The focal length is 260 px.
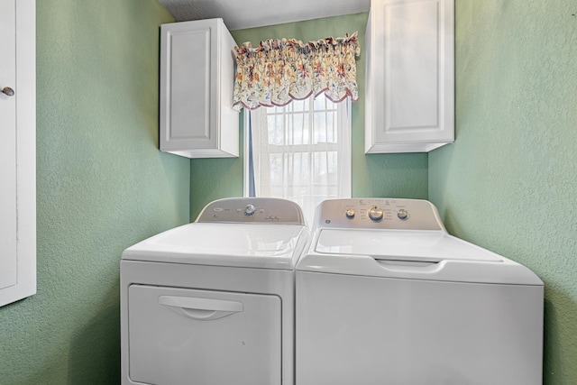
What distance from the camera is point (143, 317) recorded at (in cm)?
104

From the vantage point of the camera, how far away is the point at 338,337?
88 centimetres

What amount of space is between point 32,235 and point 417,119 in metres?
1.87

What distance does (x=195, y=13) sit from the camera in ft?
6.24

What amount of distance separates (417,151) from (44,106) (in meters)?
2.02

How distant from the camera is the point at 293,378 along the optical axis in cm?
93

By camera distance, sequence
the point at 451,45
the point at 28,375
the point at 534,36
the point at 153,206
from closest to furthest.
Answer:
1. the point at 534,36
2. the point at 28,375
3. the point at 451,45
4. the point at 153,206

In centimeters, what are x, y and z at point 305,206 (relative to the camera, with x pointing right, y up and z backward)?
(13, -11, -199)

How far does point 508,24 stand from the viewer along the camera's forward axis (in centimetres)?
99

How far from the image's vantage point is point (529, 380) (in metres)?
0.79

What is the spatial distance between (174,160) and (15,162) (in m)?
1.02

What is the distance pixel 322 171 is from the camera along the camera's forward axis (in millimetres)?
1984

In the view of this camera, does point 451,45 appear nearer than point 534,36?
No

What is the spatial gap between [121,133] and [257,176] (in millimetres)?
936

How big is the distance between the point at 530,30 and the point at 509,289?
0.85 meters

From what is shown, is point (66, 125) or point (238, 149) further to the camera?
point (238, 149)

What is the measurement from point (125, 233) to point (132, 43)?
111cm

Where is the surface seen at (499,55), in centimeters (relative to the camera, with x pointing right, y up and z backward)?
(84, 55, -105)

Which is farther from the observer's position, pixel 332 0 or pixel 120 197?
pixel 332 0

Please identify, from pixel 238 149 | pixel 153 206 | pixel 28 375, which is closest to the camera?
pixel 28 375

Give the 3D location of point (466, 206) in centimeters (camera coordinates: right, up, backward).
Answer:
(90, -7, -132)

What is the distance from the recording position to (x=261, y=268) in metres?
0.96

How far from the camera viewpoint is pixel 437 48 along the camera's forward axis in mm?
1438
